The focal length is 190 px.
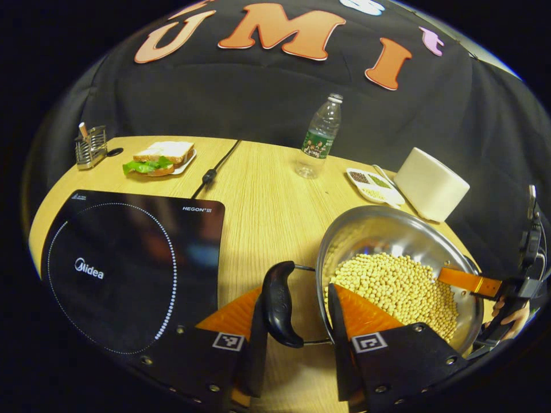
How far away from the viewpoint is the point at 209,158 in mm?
412

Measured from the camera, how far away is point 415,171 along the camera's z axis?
16.36 inches

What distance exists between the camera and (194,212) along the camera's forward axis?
0.201 metres

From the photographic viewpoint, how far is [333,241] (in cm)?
18.2

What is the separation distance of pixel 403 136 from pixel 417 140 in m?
0.094

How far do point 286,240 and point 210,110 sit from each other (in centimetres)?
56.9

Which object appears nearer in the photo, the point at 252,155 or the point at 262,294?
the point at 262,294

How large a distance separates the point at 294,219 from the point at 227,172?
0.187m

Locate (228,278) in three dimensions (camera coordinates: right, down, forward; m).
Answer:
(-0.054, 0.089, 0.185)

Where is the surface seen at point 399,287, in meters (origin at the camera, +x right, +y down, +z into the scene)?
(0.162, 0.125, 0.182)

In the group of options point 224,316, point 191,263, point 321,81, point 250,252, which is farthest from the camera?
point 321,81

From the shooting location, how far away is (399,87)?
43.2cm

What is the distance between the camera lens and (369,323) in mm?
73

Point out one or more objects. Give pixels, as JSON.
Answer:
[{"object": "induction cooktop", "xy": [125, 264]}]

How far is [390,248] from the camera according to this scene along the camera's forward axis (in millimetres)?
235

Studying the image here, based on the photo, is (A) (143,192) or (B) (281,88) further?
(B) (281,88)

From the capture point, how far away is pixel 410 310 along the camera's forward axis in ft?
0.491

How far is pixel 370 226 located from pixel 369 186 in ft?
0.836
